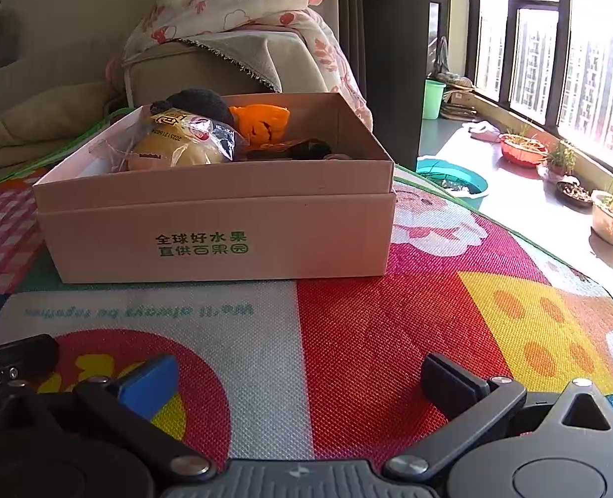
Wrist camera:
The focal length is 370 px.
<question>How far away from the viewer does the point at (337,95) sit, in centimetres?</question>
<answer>32.3 cm from the camera.</answer>
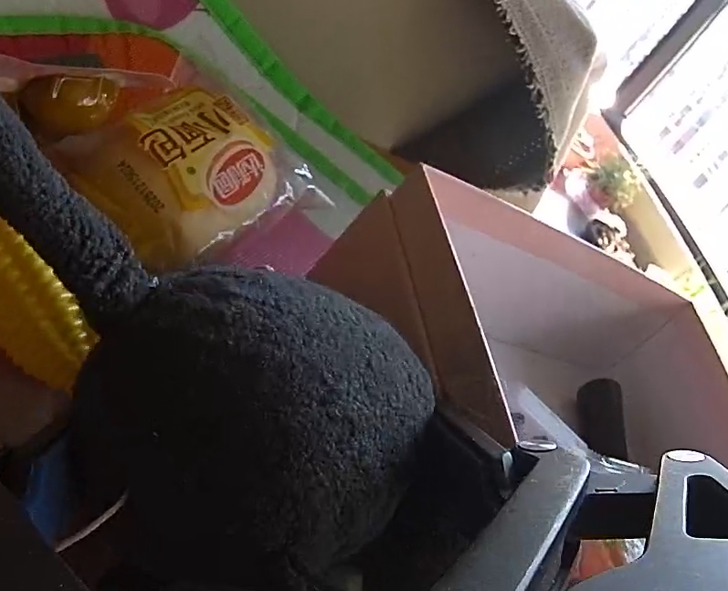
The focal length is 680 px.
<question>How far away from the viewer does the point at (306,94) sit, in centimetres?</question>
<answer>33.5 cm from the camera.</answer>
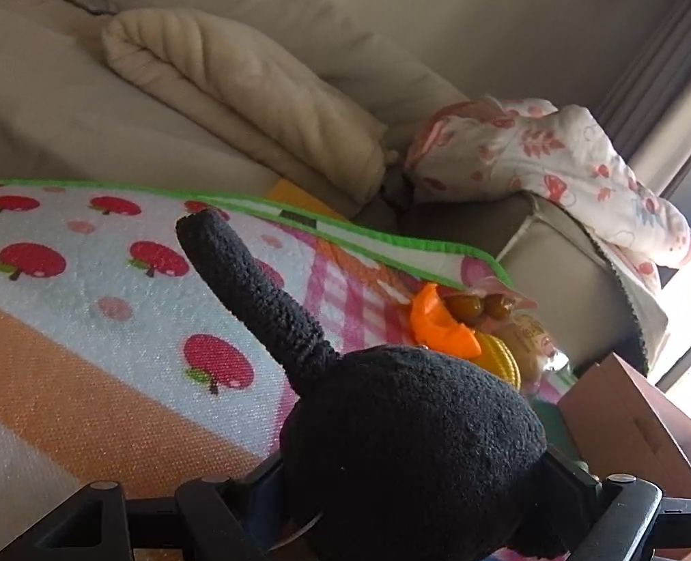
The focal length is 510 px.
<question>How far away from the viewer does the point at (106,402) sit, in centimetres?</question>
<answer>14.6 cm from the camera.</answer>
